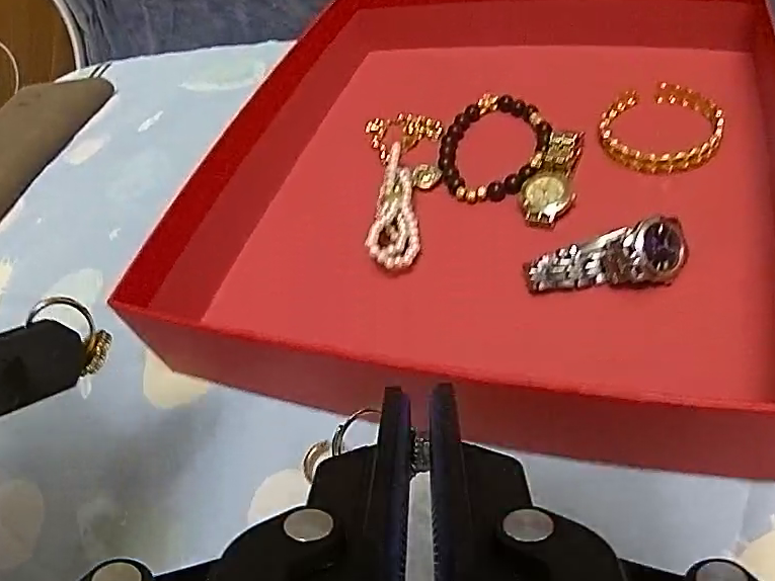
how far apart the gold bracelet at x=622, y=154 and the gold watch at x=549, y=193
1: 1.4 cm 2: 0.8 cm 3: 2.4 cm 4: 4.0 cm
4: 4.0 cm
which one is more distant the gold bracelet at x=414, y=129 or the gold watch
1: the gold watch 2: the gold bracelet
2: the gold bracelet
